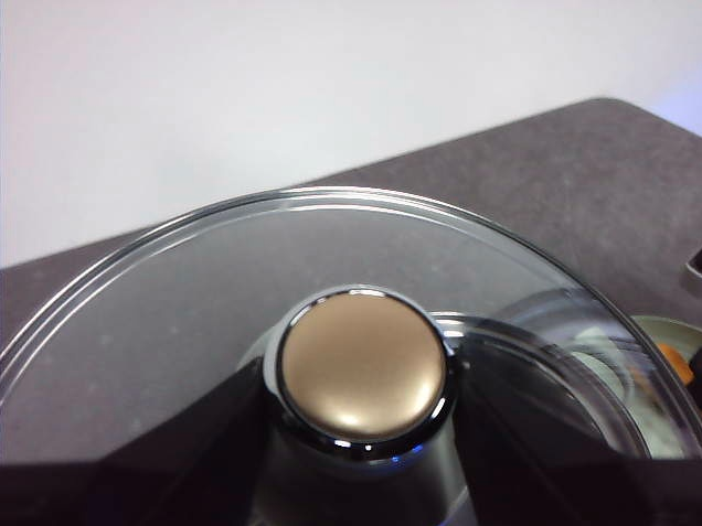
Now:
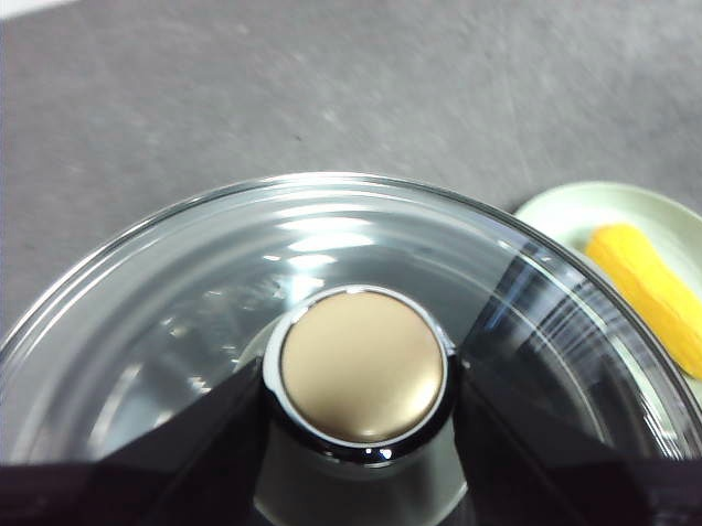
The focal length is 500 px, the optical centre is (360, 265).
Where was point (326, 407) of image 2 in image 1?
moved
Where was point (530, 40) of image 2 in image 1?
[590, 215]
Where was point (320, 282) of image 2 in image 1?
hidden
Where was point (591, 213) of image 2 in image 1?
hidden
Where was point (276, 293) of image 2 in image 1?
hidden
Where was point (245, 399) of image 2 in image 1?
on the gripper
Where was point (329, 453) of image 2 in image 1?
moved
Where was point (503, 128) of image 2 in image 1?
hidden
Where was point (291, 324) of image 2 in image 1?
moved
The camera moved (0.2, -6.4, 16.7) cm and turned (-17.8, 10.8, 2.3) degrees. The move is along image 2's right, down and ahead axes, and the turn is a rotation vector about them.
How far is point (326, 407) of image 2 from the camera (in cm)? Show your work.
Match in image 1: it moved, so can't triangulate
Depth ≈ 9.9 cm
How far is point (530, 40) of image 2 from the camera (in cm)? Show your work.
Match in image 1: (590, 215)
Lens distortion: small
With the camera's turn undone = (590, 215) rotated by (17.8, -10.8, -2.3) degrees = (492, 49)
Disparity in x = 492 - 530 = -38 px
Pixels from centre = 492 - 360 = 132 px
Depth = (focal length * move right - pixels from centre * move ahead) / disparity = (500 * 0.2 - 132 * 16.7) / (-38) = (100 - 2204.4) / (-38) = -2104.4 / (-38) = 55.4 cm
